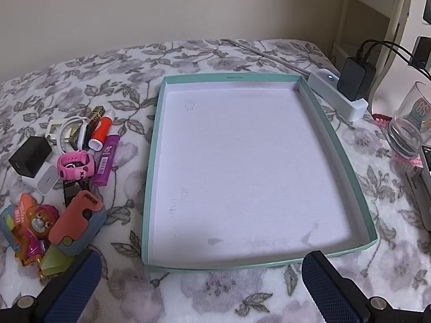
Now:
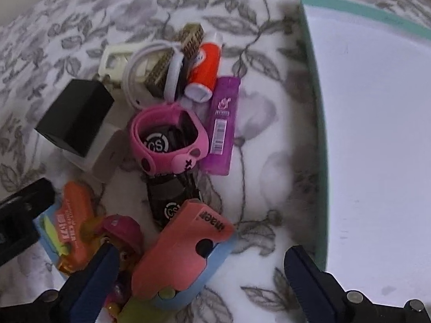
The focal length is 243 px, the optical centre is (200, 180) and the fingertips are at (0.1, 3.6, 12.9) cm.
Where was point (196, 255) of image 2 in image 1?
[82, 217]
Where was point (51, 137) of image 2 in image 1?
[16, 164]
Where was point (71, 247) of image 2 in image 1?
[20, 225]
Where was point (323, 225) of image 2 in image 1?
[147, 202]
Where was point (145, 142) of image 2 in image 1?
[64, 167]
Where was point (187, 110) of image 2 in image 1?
[89, 154]
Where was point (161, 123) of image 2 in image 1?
[74, 160]
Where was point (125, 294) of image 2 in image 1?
[46, 247]
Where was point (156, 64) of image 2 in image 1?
[76, 131]
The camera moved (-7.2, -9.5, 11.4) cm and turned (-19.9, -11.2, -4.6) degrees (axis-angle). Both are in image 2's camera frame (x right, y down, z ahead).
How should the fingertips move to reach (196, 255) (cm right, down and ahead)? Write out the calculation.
Match in image 1: (82, 217)
Lens distortion: significant, but it mostly cancels in the depth
With the camera's turn undone = (82, 217) rotated by (19.9, 11.2, 4.6) degrees = (136, 125)
Shift in y = 125 - 255 = -130 px
Pixels from centre = 125 - 180 = -55 px
Depth = (focal length · move down - pixels from centre · move ahead) / shift = (243 · (-9.5) - (-55) · 11.4) / (-130) = (-2308.5 - (-627)) / (-130) = -1681.5 / (-130) = 12.9 cm
Right of the camera = (x - centre x) · depth / focal length = (196 - 200) · 12.9 / 243 = -0.2 cm
Down from the camera = (y - centre y) · depth / focal length = (255 - 180) · 12.9 / 243 = 4.0 cm
Offset = (right, down, depth) - fingertips = (-0.2, 4.0, 12.9) - (0.1, 3.6, 12.9) = (-0.3, 0.4, 0.0) cm
Would closing now pinch that exact spot? yes
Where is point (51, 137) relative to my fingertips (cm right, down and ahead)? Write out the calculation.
Match in image 1: (16, 164)
Lens distortion: significant, but it mostly cancels in the depth
With the camera's turn undone = (16, 164) rotated by (19.9, 11.2, 4.6) degrees = (74, 68)
Shift in y = 68 - 137 = -69 px
Pixels from centre = 68 - 180 = -112 px
Depth = (focal length · move down - pixels from centre · move ahead) / shift = (243 · (-9.5) - (-112) · 11.4) / (-69) = (-2308.5 - (-1276.8)) / (-69) = -1031.7 / (-69) = 15.0 cm
Right of the camera ≈ -10.8 cm
Down from the camera ≈ -3.1 cm
Offset = (right, down, depth) - fingertips = (-10.8, -3.1, 15.0) - (0.1, 3.6, 12.9) = (-10.9, -6.7, 2.1) cm
Would closing now pinch that exact spot? no
